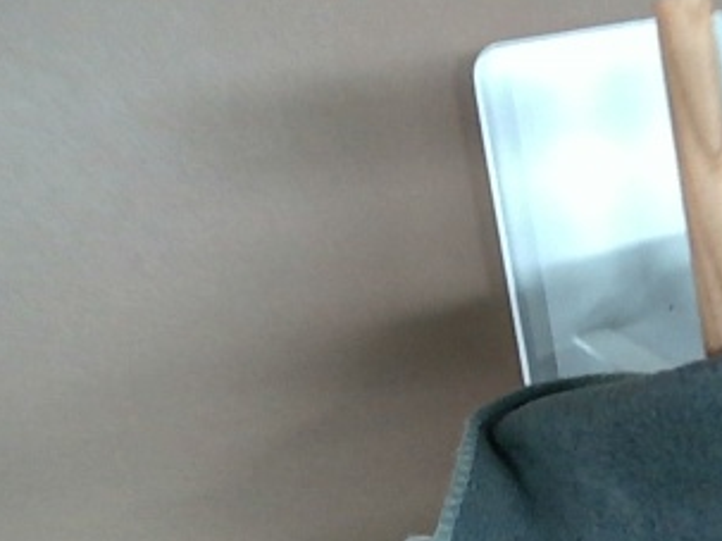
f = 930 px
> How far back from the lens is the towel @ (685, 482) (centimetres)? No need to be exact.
25 centimetres.
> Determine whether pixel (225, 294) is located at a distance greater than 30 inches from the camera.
No.
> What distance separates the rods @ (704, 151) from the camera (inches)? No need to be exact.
9 inches.
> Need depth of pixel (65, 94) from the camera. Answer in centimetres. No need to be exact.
35 centimetres.
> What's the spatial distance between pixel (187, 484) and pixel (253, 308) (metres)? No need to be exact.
0.07 metres.
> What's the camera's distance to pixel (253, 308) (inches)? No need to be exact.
14 inches.
